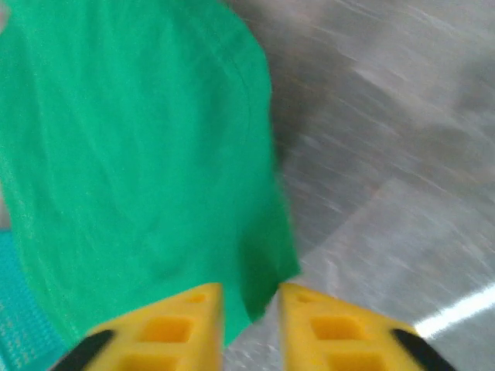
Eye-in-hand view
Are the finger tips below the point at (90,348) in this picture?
no
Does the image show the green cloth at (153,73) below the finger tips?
no
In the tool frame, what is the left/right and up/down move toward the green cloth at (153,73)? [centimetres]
6.2 centimetres to the left and 5.2 centimetres up
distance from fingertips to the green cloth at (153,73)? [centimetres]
~15.5 centimetres
